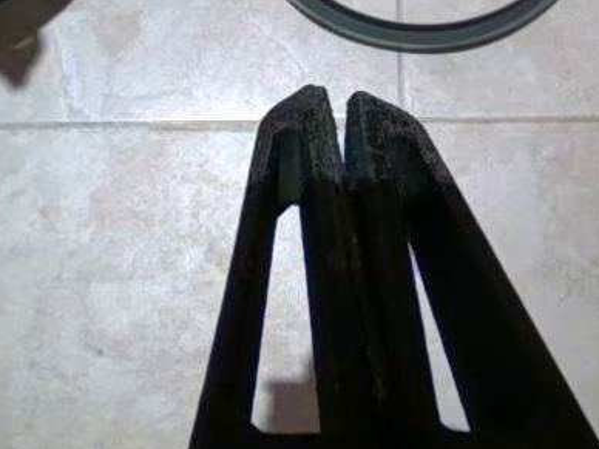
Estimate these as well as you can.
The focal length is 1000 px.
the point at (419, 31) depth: 64.0 centimetres
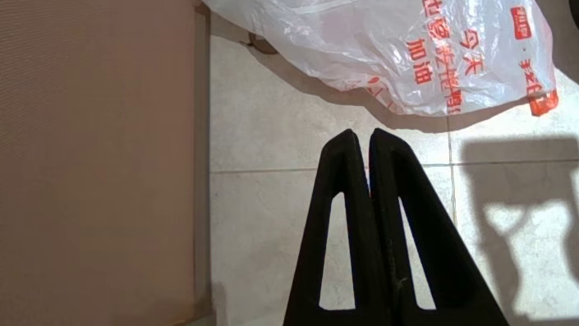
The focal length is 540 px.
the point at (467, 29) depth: 56.4 centimetres
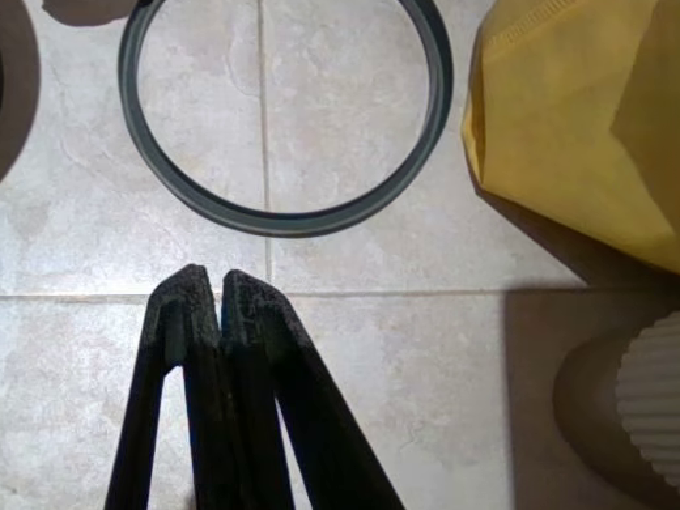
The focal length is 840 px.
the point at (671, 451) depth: 55.2 centimetres
